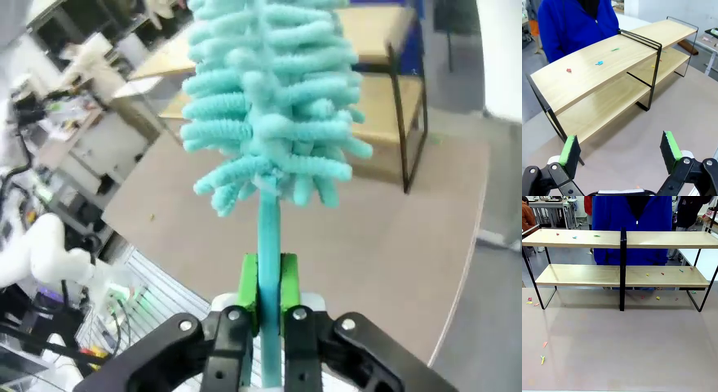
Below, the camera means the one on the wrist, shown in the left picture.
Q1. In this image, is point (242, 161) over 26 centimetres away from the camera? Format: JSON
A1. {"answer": false}

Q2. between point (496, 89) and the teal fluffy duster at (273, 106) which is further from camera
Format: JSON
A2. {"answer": "point (496, 89)"}

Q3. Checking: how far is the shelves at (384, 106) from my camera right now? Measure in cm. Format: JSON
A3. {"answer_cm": 53.1}

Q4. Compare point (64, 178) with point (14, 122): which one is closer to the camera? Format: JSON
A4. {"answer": "point (14, 122)"}

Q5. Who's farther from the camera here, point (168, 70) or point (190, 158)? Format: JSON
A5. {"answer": "point (190, 158)"}

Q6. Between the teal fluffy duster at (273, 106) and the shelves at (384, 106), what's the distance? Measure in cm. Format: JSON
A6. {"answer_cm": 51.7}

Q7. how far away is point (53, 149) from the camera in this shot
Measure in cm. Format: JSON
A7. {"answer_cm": 208.8}

